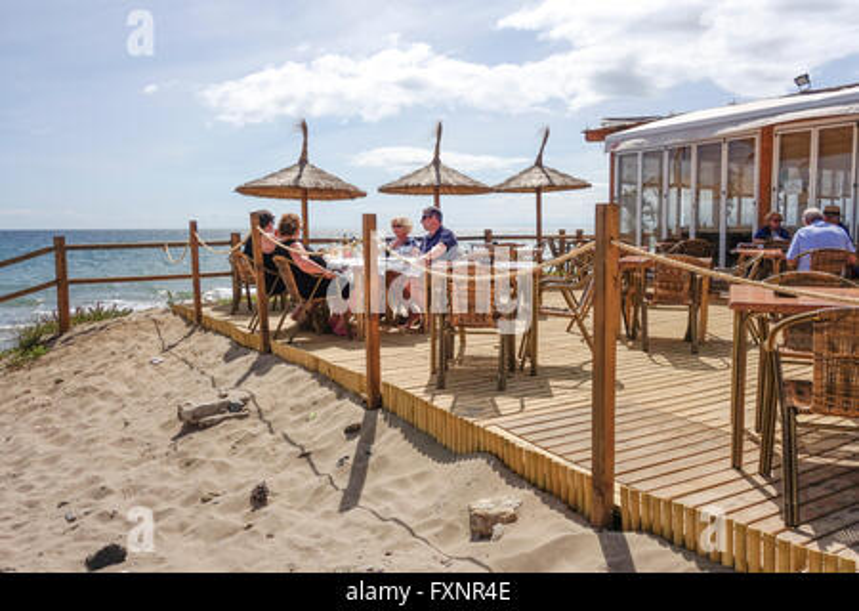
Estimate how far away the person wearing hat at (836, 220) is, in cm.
718.8
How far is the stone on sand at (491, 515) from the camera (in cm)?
289.3
